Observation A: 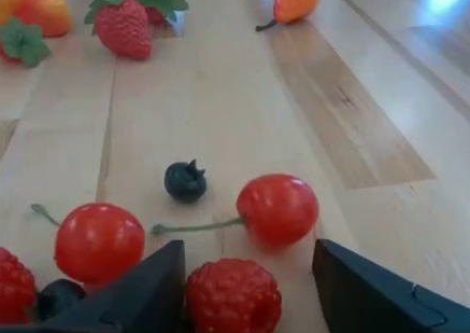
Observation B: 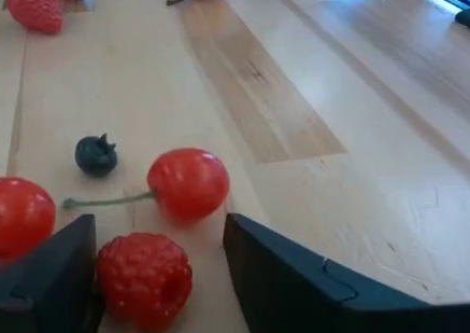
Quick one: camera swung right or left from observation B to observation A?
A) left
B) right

A)

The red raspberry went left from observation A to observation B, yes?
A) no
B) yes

B)

